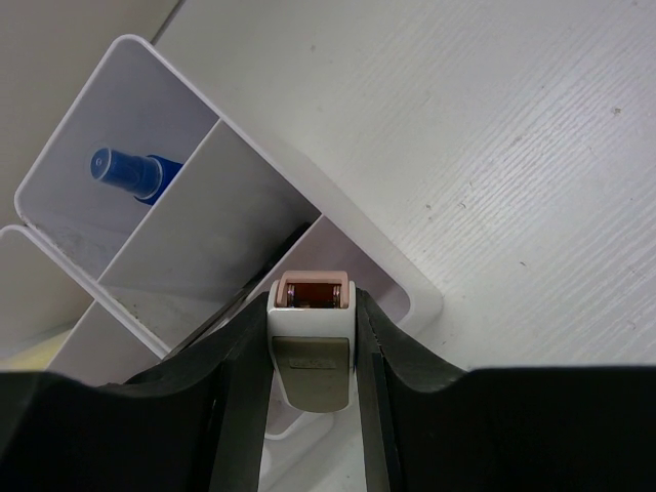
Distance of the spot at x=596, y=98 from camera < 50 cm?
Yes
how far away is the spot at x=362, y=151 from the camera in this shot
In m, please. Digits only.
0.254
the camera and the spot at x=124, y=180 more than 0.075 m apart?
Yes
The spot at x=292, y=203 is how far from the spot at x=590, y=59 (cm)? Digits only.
17.1
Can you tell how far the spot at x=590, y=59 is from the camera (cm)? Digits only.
20.4
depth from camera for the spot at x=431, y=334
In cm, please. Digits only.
22.2
